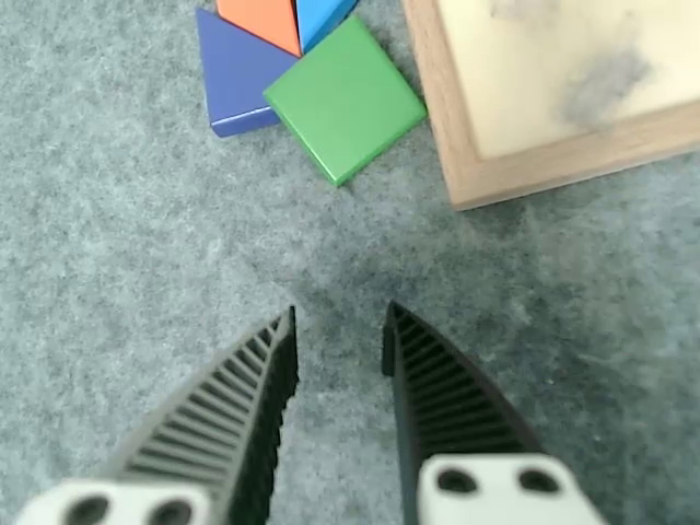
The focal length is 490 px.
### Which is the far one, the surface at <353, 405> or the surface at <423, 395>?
surface at <353, 405>

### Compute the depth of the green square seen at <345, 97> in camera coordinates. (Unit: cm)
14.3

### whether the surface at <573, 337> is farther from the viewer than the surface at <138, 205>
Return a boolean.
False

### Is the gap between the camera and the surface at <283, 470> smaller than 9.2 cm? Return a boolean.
False

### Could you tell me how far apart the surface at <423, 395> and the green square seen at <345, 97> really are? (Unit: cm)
8.9

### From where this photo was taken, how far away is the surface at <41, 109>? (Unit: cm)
18.6

